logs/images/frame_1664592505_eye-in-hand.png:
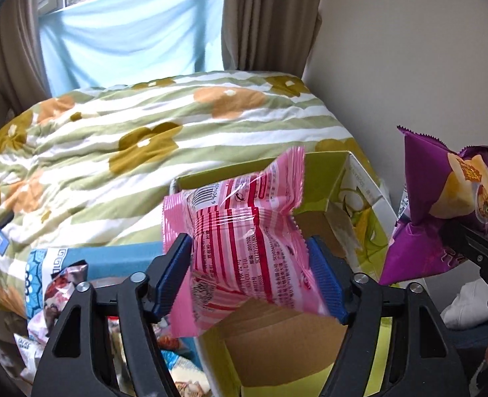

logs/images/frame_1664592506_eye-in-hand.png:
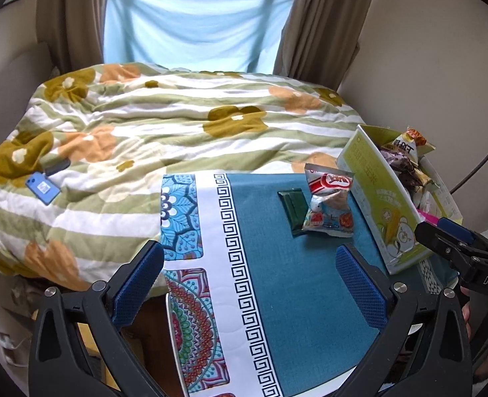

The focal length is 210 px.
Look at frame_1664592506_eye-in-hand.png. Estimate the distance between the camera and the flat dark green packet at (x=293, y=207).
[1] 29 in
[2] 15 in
[2]
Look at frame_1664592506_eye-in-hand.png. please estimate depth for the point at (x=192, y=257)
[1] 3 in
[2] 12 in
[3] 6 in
[2]
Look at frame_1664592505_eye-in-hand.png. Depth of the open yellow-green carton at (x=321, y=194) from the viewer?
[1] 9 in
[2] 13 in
[2]
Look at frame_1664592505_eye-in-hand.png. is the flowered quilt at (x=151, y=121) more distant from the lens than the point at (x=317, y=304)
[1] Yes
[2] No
[1]
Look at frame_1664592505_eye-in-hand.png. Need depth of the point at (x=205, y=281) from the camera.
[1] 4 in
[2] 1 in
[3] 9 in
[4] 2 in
[1]
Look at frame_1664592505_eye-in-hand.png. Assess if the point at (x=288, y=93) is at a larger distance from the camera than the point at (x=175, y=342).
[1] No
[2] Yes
[2]
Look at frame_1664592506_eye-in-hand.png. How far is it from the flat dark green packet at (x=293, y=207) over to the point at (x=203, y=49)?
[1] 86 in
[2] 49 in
[2]
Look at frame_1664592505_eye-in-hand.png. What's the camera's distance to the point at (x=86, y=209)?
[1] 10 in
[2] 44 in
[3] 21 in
[3]
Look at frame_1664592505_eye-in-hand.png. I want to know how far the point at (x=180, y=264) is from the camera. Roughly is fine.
4 in
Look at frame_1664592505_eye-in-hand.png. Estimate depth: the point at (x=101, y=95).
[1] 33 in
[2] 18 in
[1]
